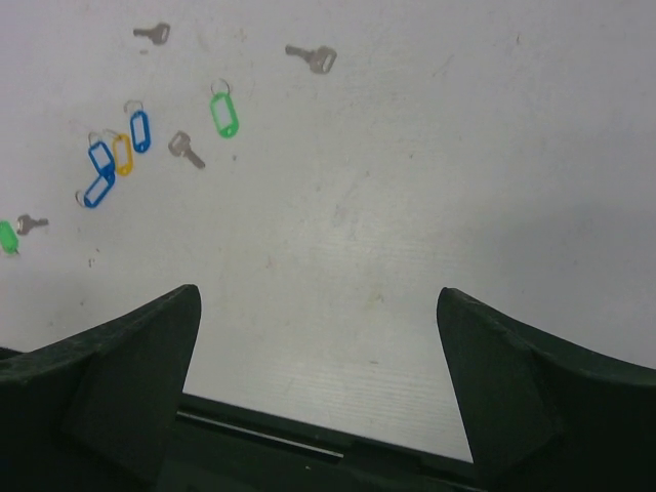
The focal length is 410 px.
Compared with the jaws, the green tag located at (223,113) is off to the left.
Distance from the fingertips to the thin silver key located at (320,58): 28.3 centimeters.
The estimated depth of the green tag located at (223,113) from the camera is 39.2 centimeters.
